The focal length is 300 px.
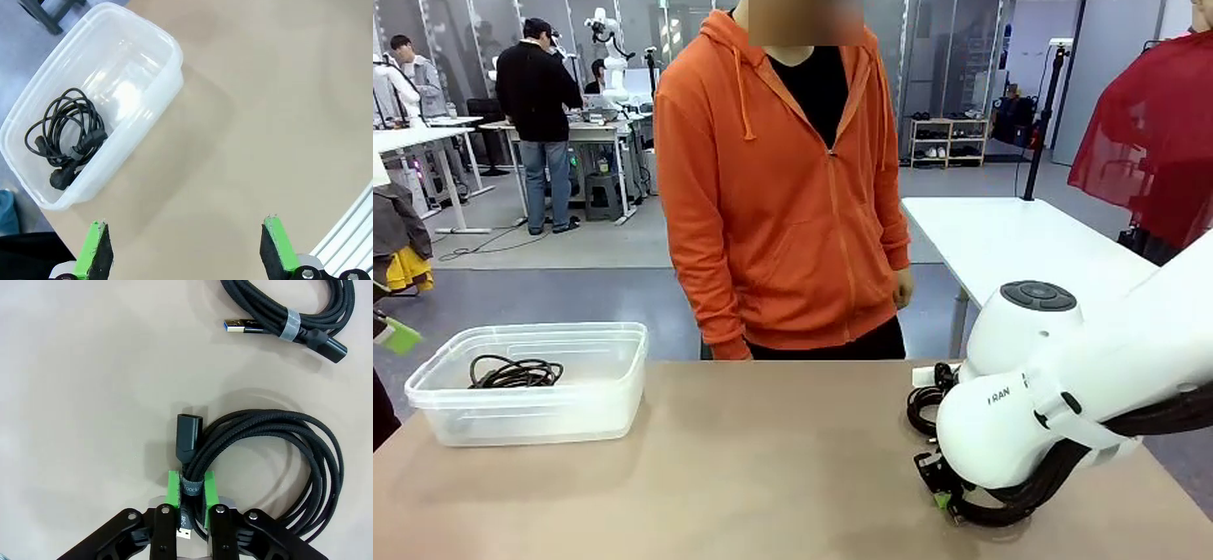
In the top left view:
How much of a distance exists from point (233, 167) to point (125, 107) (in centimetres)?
22.7

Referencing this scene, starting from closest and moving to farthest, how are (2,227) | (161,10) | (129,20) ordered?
(129,20)
(161,10)
(2,227)

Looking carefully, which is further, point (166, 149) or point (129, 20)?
point (166, 149)

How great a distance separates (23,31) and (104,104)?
6.519 ft

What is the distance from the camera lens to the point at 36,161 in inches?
19.87

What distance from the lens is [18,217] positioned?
1.609m

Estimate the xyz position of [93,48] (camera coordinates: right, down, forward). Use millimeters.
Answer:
(-176, -175, 528)

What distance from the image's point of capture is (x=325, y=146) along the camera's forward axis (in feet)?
1.470

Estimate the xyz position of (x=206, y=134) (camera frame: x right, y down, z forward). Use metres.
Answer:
(0.033, -0.010, 0.499)

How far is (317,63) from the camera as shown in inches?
18.88

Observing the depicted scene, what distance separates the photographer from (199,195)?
48.0 cm

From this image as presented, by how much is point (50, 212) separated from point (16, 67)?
5.949ft

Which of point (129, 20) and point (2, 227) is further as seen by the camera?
point (2, 227)

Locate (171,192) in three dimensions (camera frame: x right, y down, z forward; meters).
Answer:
(-0.025, 0.087, 0.492)

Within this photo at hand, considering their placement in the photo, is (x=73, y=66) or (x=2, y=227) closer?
(x=73, y=66)

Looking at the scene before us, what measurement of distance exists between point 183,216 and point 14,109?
1.169ft

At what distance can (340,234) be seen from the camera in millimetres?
534

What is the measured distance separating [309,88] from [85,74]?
0.417 meters

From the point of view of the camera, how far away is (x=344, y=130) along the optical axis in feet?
1.460

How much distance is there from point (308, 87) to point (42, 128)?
19.90 inches

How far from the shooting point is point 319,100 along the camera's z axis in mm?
465

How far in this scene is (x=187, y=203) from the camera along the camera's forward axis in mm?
481

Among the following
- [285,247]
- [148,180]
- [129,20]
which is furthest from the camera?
[148,180]
